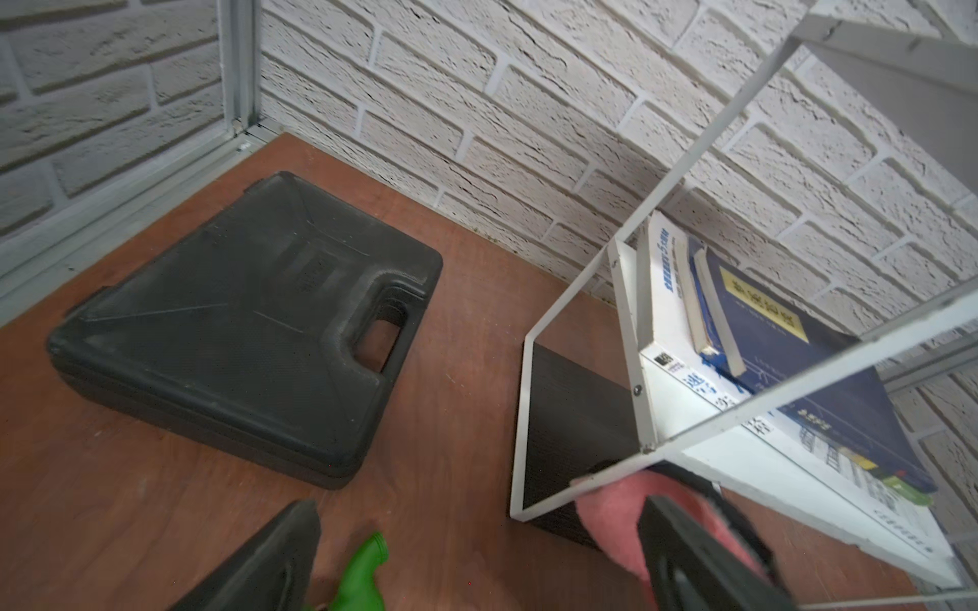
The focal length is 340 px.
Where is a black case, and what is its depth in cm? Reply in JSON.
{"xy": [215, 344], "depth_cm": 21.9}
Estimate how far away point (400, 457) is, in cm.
29.2
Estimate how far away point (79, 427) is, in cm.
21.4
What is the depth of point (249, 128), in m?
0.48
